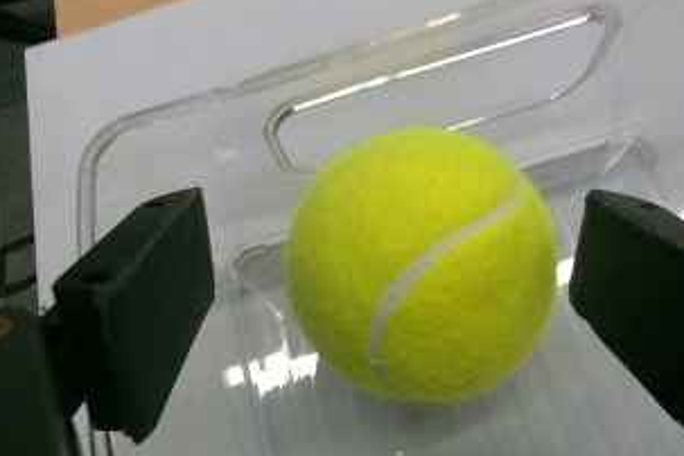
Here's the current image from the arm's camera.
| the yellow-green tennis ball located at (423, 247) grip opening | 2.3 in |
